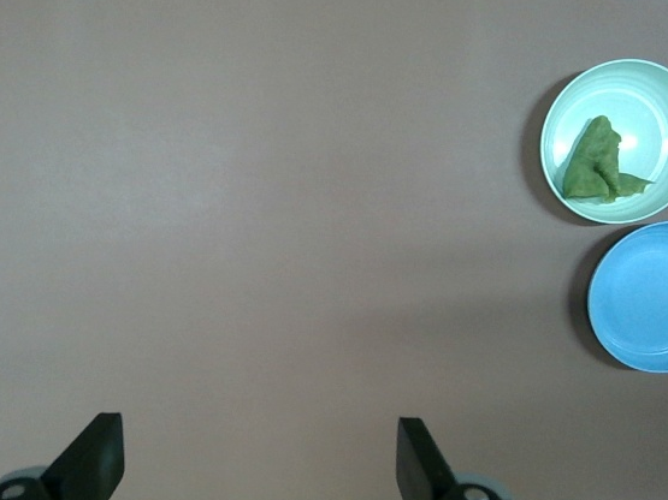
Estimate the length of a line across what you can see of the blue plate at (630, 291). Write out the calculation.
True span ≈ 17.1 cm
Edge pixels: (629, 234), (629, 365)
Apparent span = 365 - 234 = 131 px
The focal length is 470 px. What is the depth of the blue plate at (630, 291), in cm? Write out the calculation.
Distance = focal length × true span / apparent span = 470 × 17.1 / 131 = 61.4 cm
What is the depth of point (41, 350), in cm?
63.6
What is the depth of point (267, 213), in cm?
61.1
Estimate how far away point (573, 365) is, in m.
0.63
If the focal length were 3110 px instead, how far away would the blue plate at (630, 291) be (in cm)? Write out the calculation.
Distance = focal length × true span / apparent span = 3110 × 17.1 / 131 = 406.0 cm
